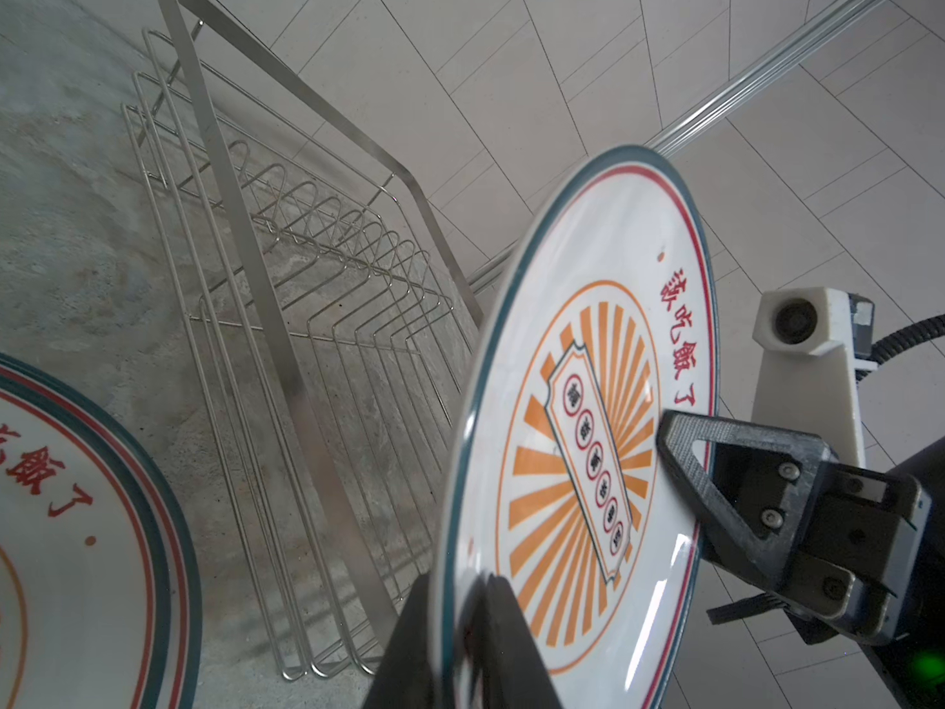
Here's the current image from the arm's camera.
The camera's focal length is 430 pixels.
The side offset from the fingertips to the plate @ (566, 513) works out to 0.035 metres to the right.
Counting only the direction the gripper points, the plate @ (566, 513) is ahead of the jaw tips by 0.033 metres.
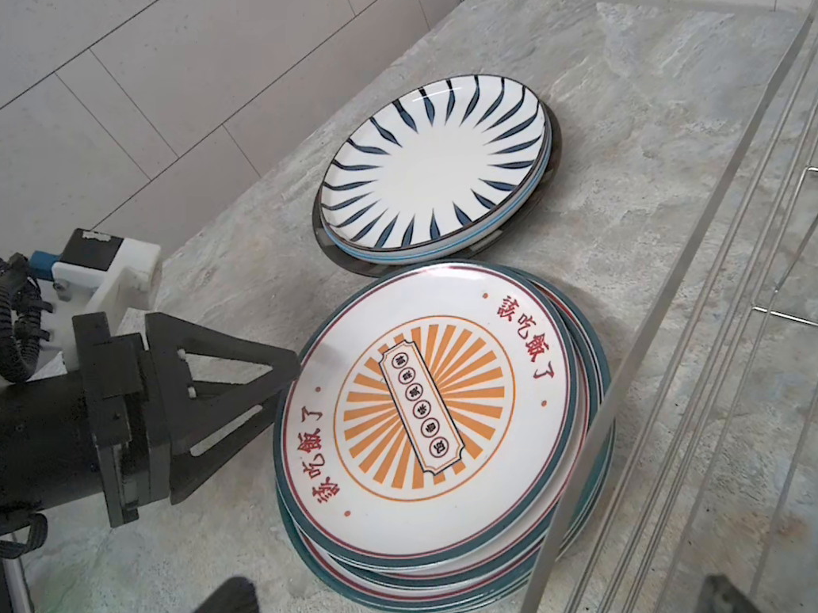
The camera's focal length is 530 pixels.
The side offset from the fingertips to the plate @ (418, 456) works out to 0.021 metres to the left.
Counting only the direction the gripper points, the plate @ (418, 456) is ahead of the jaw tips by 0.173 metres.
